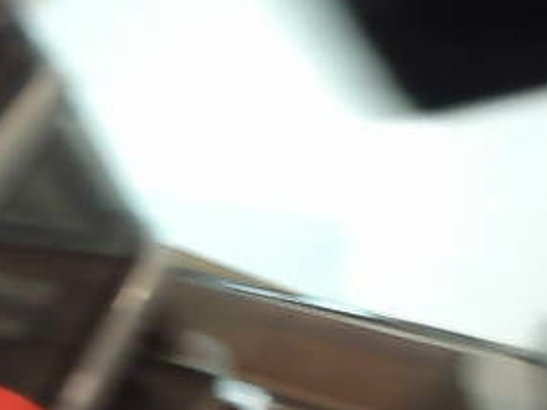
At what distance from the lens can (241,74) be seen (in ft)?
1.575

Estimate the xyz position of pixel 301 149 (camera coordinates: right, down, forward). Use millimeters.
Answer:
(14, -27, 423)

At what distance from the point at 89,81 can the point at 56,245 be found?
345 millimetres

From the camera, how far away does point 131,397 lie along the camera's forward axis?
0.217m

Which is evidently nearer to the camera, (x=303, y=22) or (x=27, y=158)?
(x=27, y=158)

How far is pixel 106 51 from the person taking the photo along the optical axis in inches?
21.05

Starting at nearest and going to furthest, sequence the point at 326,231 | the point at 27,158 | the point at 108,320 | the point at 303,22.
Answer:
the point at 27,158 → the point at 108,320 → the point at 326,231 → the point at 303,22

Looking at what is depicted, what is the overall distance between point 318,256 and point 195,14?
22.6 centimetres

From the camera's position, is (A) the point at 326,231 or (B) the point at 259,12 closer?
(A) the point at 326,231

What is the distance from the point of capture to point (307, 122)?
0.437 metres

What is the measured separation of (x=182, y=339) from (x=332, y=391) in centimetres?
4.2

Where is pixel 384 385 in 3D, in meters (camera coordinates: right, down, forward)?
(0.027, 0.044, 0.209)

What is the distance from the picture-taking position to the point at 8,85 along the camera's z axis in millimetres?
157

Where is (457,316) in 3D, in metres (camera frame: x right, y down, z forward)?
(0.070, 0.043, 0.331)

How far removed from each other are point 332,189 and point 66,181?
0.746ft

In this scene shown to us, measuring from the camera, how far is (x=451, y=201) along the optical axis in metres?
0.373

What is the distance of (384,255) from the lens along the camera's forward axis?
362 mm

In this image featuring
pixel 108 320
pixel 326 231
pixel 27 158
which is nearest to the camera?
pixel 27 158

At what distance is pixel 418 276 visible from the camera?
35.0 cm

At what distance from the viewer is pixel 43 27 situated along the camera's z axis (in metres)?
0.576

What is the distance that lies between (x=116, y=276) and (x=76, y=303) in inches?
0.49

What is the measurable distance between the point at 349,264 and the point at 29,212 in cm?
20.6
